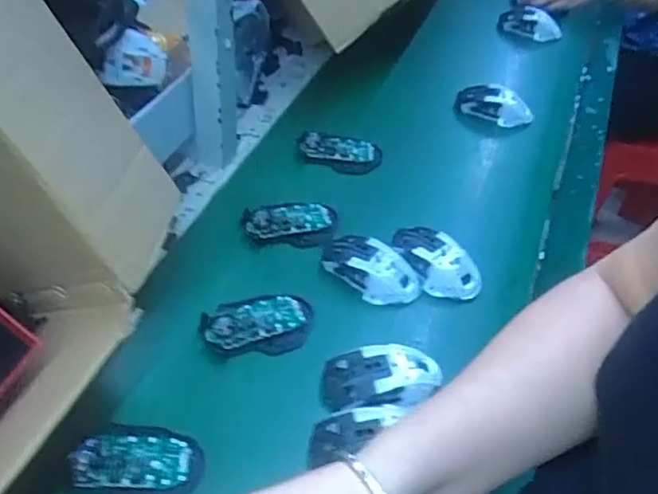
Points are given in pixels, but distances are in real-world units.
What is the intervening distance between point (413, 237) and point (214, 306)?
24.5 cm

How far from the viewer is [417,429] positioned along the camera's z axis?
0.32 m

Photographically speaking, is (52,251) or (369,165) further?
(369,165)

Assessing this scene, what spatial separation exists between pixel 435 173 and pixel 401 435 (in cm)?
61.0

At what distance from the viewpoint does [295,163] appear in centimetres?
85.5

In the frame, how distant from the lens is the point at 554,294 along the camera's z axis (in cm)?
38.9

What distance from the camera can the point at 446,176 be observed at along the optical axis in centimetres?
89.2

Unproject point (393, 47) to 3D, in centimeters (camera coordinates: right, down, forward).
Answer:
(11.0, -33.8, 107.0)

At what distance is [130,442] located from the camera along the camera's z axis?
0.55m

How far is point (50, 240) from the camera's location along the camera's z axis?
526 mm

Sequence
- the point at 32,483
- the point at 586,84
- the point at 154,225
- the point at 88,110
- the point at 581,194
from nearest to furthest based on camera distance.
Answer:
the point at 32,483, the point at 88,110, the point at 154,225, the point at 581,194, the point at 586,84

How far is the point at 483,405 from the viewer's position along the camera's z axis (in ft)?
1.08

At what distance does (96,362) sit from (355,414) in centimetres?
22.5

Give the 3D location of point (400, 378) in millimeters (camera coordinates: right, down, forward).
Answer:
(66, 122, 590)

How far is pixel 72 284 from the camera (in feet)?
1.81

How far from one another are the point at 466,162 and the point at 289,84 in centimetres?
30.9

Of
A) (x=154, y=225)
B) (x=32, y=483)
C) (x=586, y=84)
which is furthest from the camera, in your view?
(x=586, y=84)

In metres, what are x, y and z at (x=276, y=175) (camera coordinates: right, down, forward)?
(-0.069, -0.093, 0.825)

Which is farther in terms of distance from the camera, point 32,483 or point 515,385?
point 32,483

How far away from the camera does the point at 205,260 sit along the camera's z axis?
71.5 cm

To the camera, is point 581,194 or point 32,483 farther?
point 581,194

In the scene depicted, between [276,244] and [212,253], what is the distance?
7.6 cm

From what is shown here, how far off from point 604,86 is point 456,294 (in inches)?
22.39
